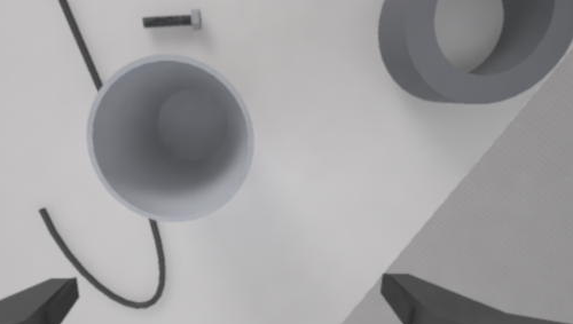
What depth would a depth sensor at the camera report for pixel 202,255 (centimeters)? Format: JSON
=> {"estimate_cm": 32.9}
How much distance separates the camera from pixel 486,270 (centimeters)? Format: JSON
=> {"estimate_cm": 110.2}
Pixel 547,297 closer than the bolt seen at 174,21? Format: JSON
=> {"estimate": false}
Based on this photo, what's the distance between pixel 165,139 and the cup seen at 170,137 (centimeters)? Format: JSON
=> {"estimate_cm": 0.4}
Say the depth of the cup seen at 170,137. Use centimeters. Format: JSON
=> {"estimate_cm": 30.3}
